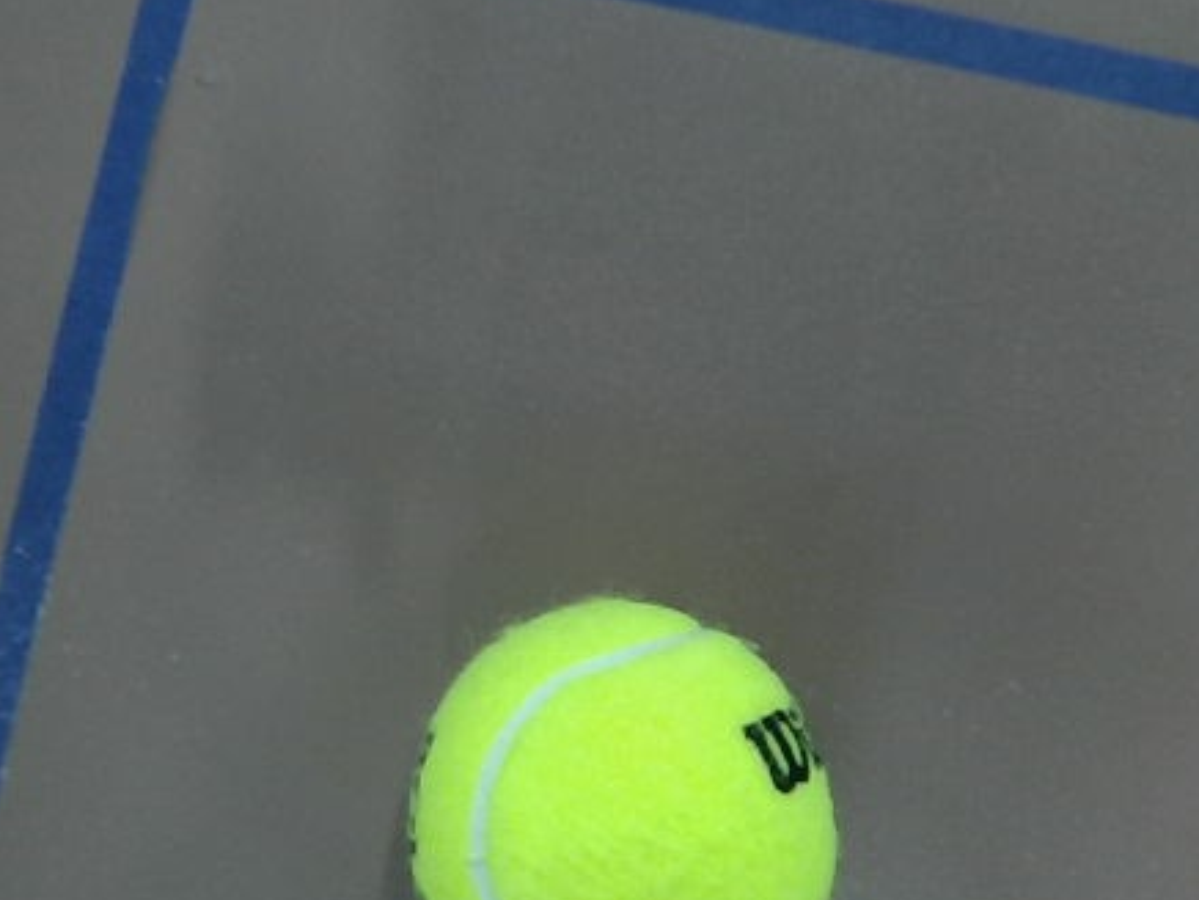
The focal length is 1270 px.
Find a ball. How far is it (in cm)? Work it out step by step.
Position in the image: (620, 799)
Opposite edges: (413, 791), (829, 791)
Apparent size = 829 - 413 = 416 px
Actual size ~ 6.0 cm
Depth = focal length * actual size / apparent size = 1270 * 6.0 / 416 = 18.3 cm
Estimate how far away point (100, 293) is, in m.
0.23
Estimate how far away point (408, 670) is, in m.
0.23
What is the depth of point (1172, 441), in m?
0.23
